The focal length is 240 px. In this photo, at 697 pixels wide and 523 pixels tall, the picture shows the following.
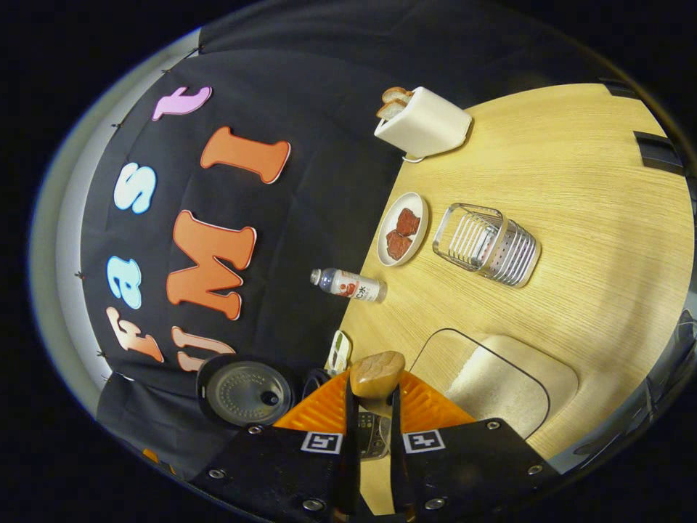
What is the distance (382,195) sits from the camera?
74.5 cm

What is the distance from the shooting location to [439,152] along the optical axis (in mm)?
476

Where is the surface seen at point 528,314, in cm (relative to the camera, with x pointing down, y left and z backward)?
(6.9, -20.7, -20.6)

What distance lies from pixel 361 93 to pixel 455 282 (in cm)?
76.4

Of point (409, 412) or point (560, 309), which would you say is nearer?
point (409, 412)

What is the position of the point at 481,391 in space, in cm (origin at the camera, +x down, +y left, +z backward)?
(18.2, -15.7, -20.9)

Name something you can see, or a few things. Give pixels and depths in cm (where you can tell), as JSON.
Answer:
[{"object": "tabletop", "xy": [586, 196]}, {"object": "wooden spoon", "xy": [376, 373], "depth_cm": 10.7}]

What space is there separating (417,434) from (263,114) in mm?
852

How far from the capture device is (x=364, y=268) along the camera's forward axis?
787 millimetres

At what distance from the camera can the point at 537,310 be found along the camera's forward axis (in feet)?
0.639

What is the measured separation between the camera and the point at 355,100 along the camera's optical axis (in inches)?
24.37

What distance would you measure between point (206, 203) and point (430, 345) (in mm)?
735

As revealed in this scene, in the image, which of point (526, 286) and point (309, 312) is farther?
point (309, 312)

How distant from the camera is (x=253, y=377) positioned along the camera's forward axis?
40.8cm

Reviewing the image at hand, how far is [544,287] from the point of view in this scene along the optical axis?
0.641 ft

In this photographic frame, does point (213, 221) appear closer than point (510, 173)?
No

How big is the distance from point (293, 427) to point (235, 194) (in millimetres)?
715

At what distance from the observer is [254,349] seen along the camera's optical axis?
79.3 cm
